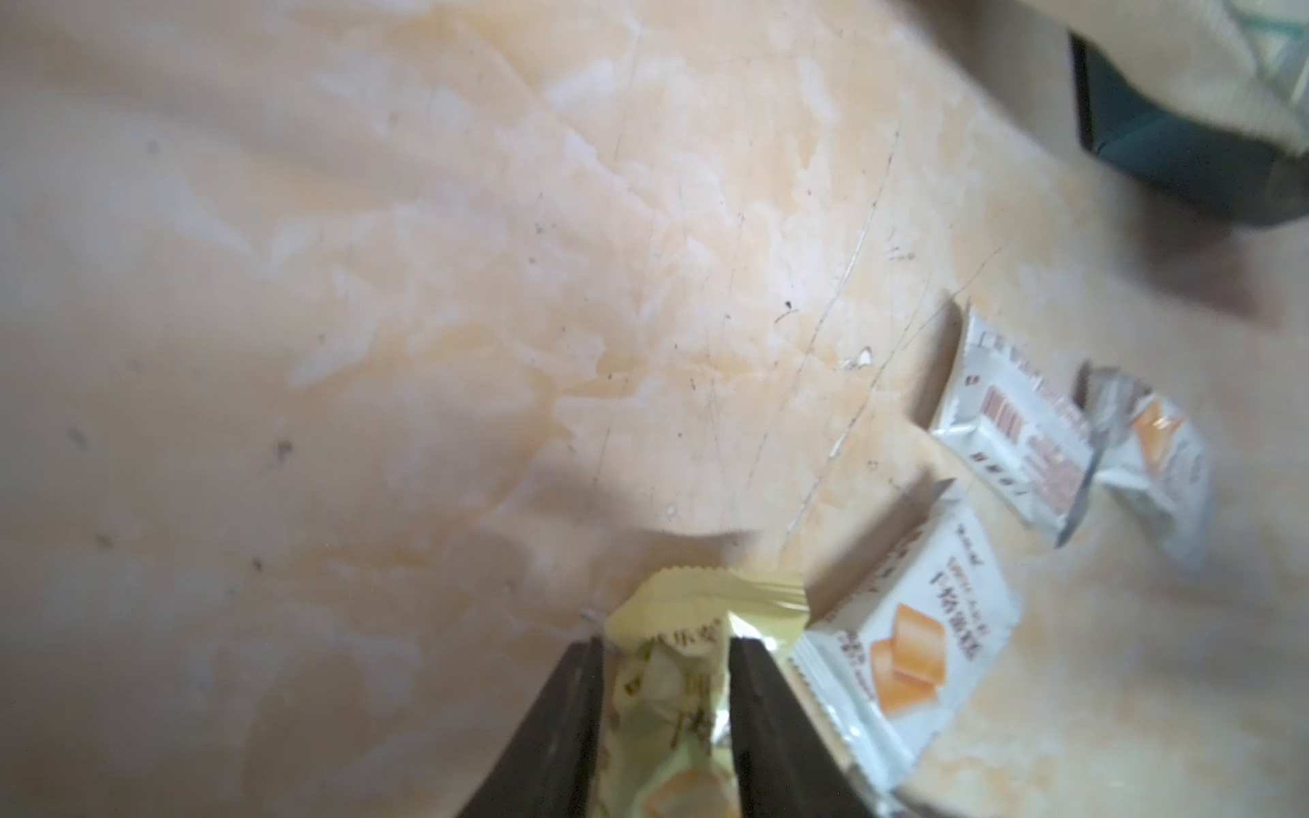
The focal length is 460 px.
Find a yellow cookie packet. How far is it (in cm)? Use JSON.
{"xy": [665, 774], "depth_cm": 8.2}
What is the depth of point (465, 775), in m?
0.10
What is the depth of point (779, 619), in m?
0.10
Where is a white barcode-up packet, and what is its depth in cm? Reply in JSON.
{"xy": [1006, 421], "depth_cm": 16.4}
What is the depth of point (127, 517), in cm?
8.7
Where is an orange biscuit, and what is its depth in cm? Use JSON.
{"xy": [915, 632], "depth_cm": 13.8}
